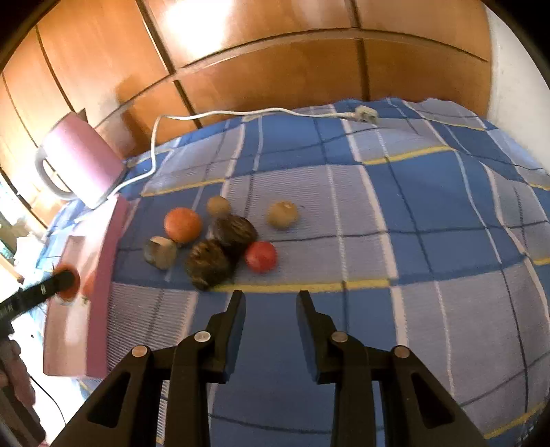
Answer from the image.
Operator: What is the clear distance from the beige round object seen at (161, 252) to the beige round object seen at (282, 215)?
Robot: 10 cm
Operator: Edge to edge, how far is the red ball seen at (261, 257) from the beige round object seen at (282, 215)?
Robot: 3 cm
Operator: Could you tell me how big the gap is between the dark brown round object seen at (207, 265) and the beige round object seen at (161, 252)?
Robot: 4 cm
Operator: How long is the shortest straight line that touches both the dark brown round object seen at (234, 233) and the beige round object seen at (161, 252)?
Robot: 6 cm
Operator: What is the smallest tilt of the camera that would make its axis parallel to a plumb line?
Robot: 42 deg
